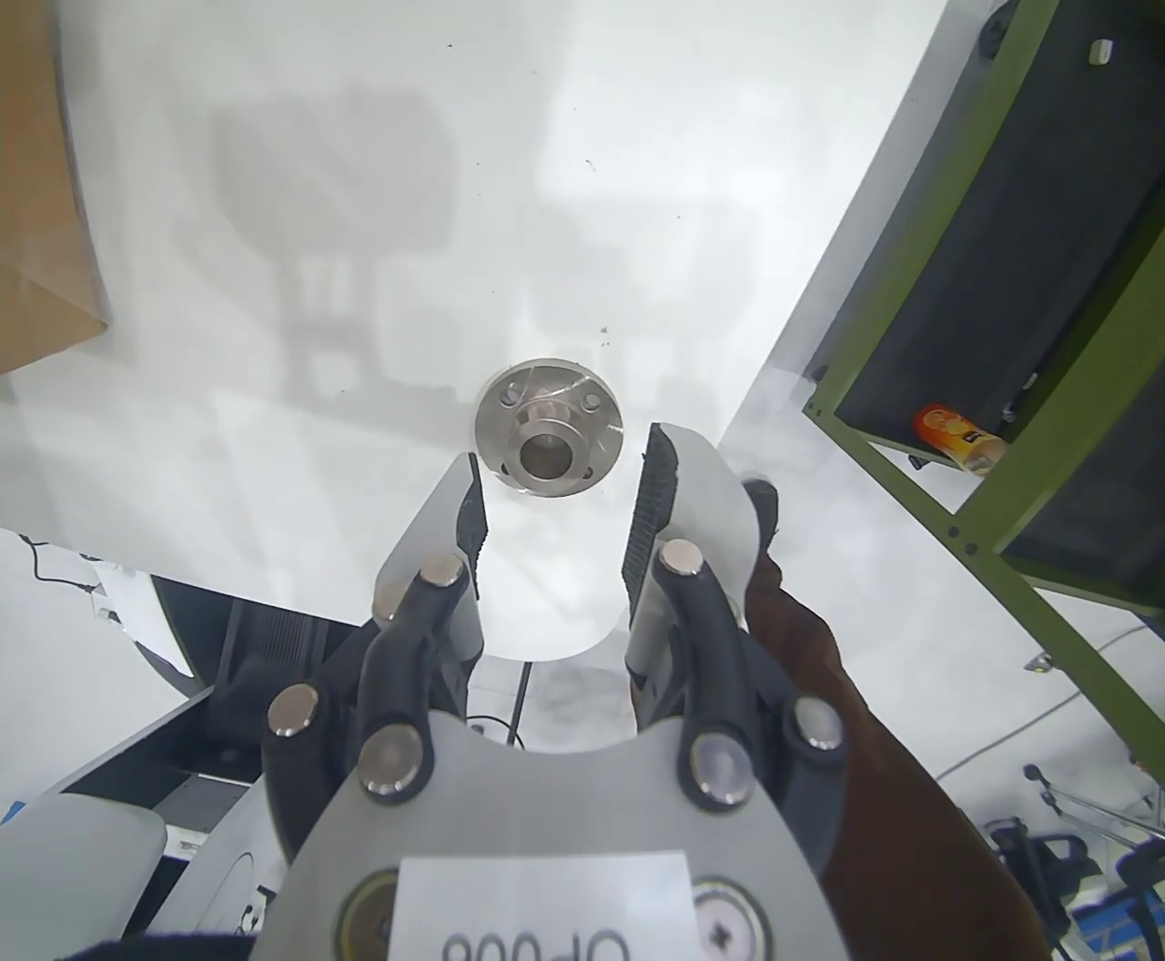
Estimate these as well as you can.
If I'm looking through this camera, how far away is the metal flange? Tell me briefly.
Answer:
The z-distance from the camera to the metal flange is 5.9 in.
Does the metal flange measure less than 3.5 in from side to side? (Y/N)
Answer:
Y.
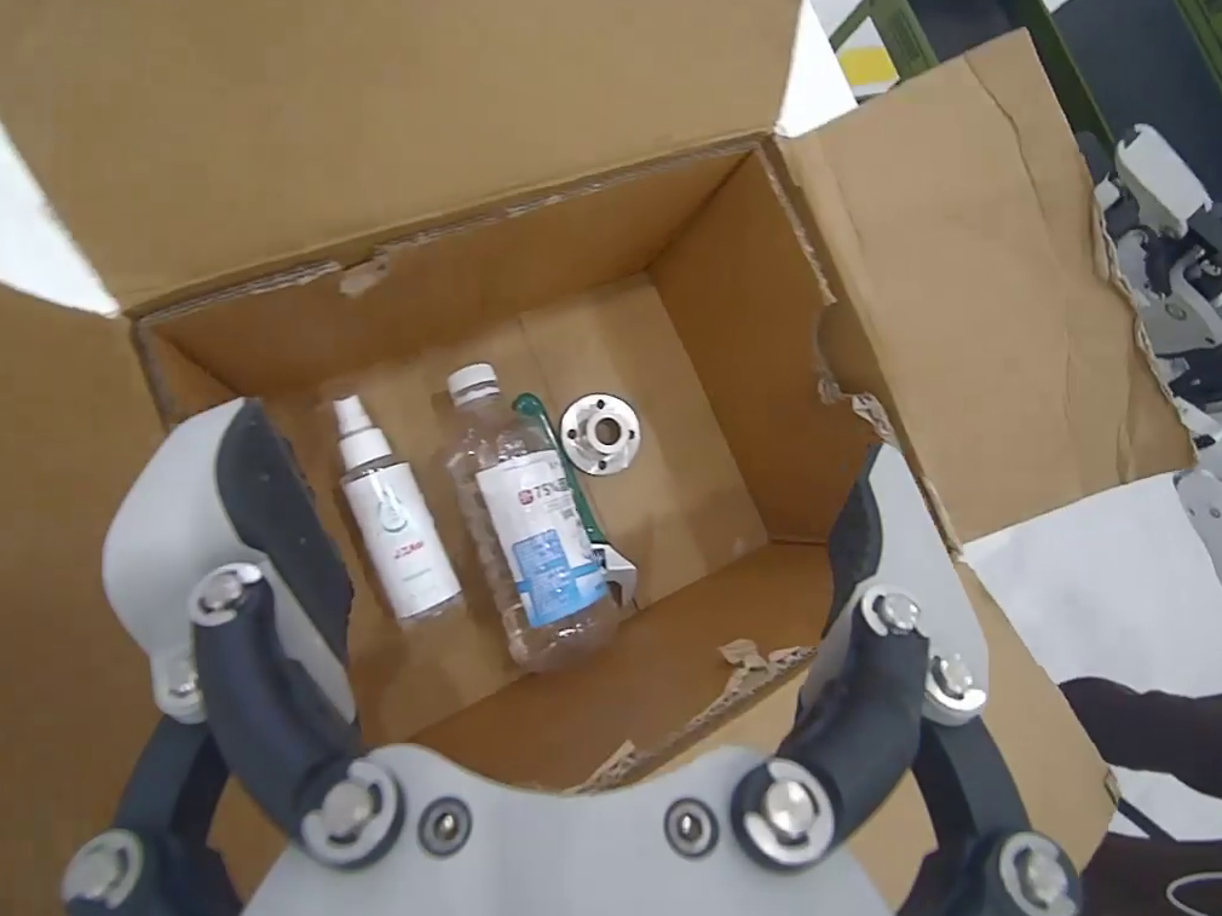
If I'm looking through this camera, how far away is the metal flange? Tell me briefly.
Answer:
The z-distance from the camera to the metal flange is 15.8 in.
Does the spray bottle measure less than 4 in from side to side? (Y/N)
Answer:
Y.
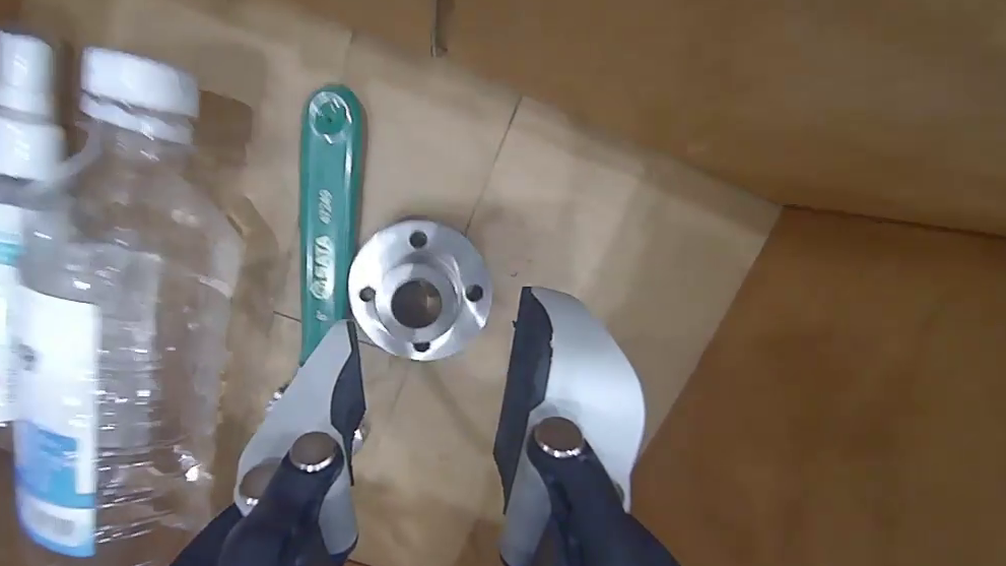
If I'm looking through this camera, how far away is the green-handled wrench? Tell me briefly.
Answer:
The z-distance from the camera to the green-handled wrench is 6.9 in.
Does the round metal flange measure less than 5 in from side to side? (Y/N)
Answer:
Y.
